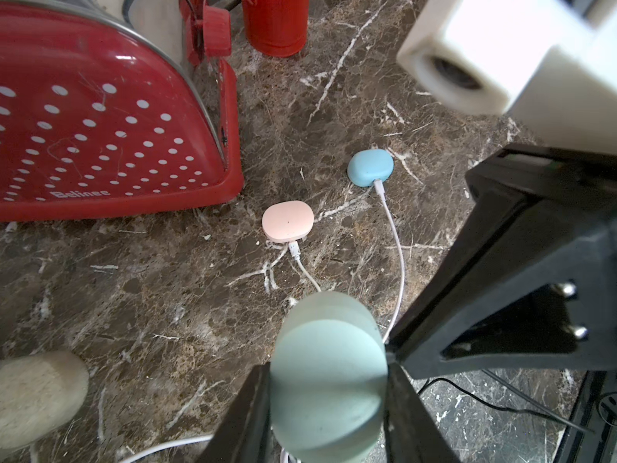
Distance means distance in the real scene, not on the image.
If I drew a straight line from the spot at pixel [442, 276] to the spot at pixel [145, 185], how long would it be?

25.9 cm

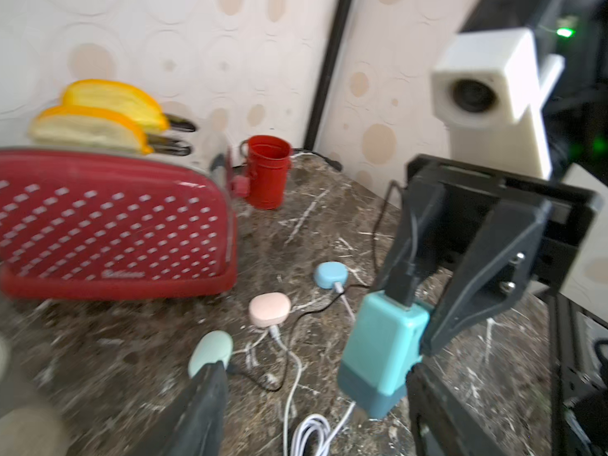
If I drew a straight line from the spot at pixel [462, 440] to the spot at pixel [488, 179], how long would it be?

13.8 cm

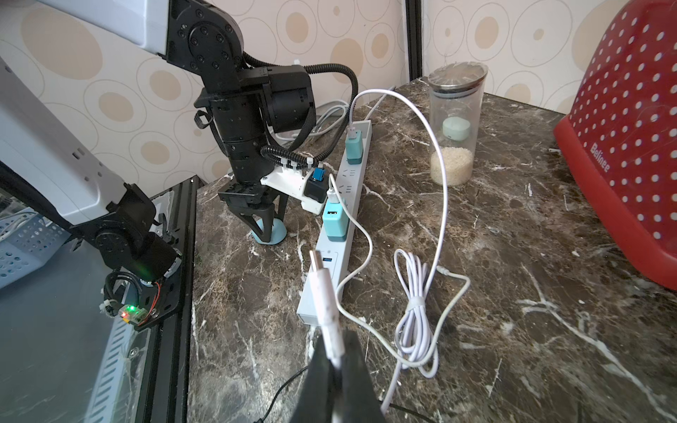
If I drew a straight line from the spot at pixel [572, 328] to the spot at pixel [135, 329], how long would it be?

54.2 cm

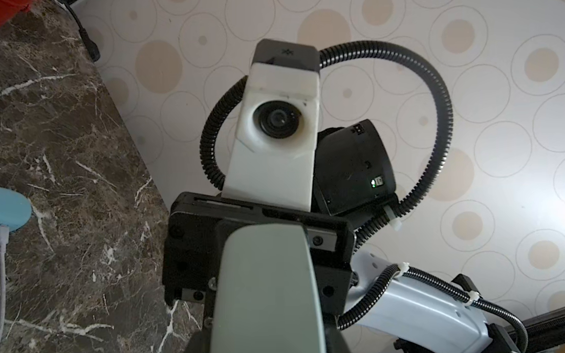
If I drew a straight line from the spot at pixel [186, 286] to the spot at pixel [272, 188], how long would it be?

7.1 cm

